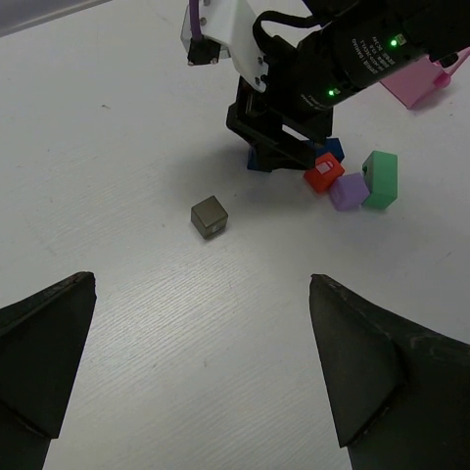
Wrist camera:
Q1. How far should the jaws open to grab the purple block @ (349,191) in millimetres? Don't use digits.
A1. forty millimetres

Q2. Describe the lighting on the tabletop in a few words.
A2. Soft and fairly even, with faint shadows.

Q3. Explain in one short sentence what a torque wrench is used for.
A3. A torque wrench is used to tighten a bolt or nut to a specific torque.

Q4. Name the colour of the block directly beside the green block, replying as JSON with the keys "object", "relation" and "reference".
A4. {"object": "purple block", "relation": "next to", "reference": "green block"}

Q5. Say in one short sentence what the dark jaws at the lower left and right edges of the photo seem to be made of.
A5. They seem to be made of black plastic or rubber.

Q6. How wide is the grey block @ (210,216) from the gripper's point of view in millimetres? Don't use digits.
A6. thirty-seven millimetres

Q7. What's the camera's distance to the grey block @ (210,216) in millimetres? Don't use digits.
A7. three hundred ninety-seven millimetres

